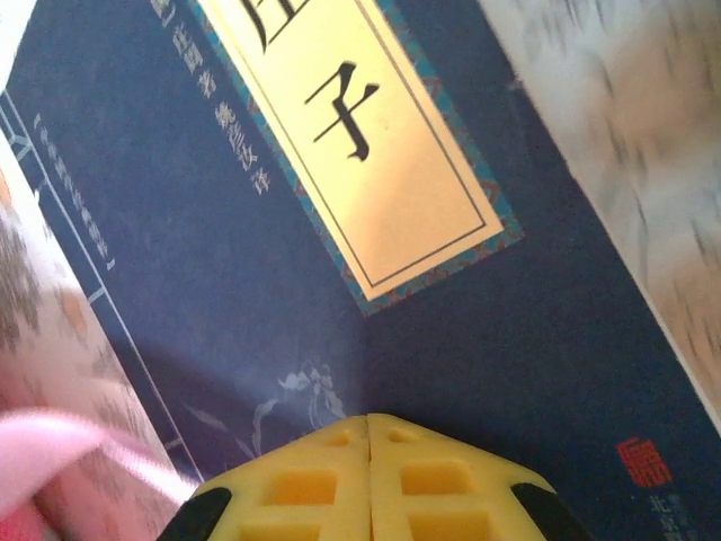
Input: In terms of distance to the camera, which is greater: the point at [442, 298] or the point at [70, 175]? Answer in a sentence.
Output: In this photo, of the point at [442, 298] and the point at [70, 175], the more distant one is the point at [70, 175].
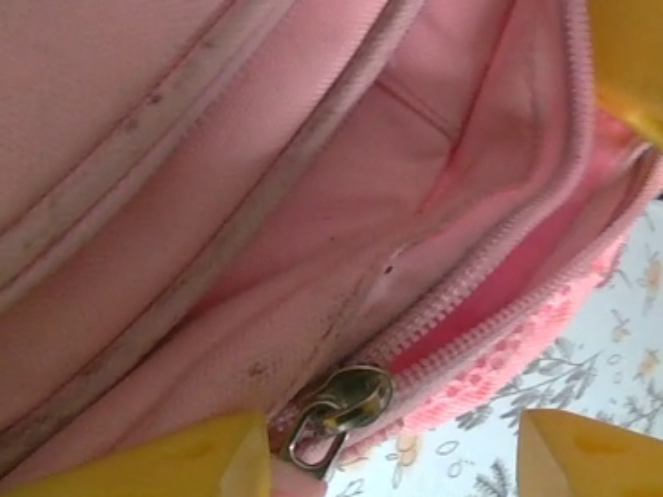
Input: In terms of distance to the camera, which is greater: the point at [404, 492] or the point at [530, 198]? Answer in a sentence.
Output: In this photo, of the point at [404, 492] and the point at [530, 198], the more distant one is the point at [404, 492].
